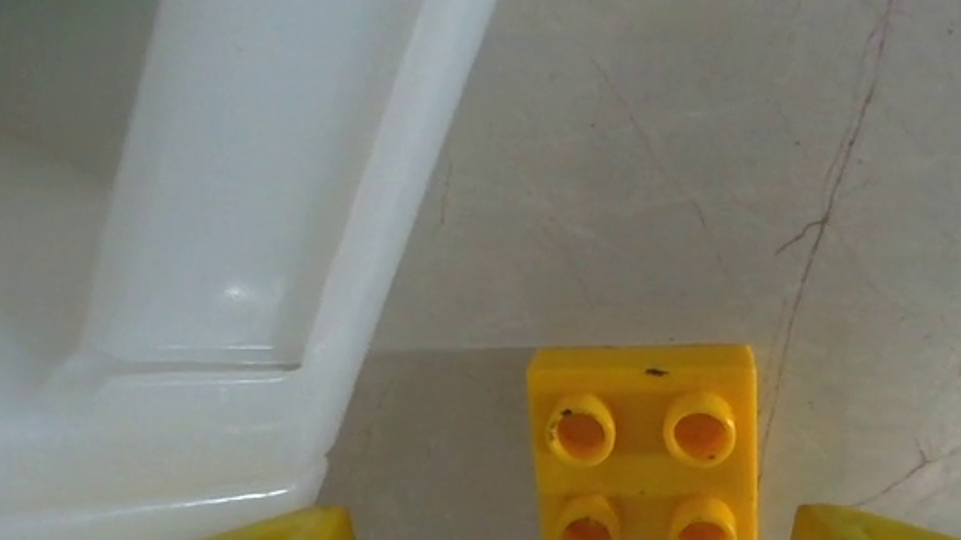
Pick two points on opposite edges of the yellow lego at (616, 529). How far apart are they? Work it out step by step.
Real span ≈ 3.1 cm
Edge pixels: (542, 530), (755, 528)
Apparent span = √((755 − 542)² + (530 − 528)²) = 213 px
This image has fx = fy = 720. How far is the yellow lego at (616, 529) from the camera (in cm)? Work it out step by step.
Distance = focal length × real span / apparent span = 720 × 3.1 / 213 = 10.5 cm
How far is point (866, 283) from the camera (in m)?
0.100
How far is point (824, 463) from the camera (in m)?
0.108
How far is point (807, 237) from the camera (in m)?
0.100
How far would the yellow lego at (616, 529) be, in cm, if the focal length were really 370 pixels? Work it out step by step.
Distance = focal length × real span / apparent span = 370 × 3.1 / 213 = 5.4 cm
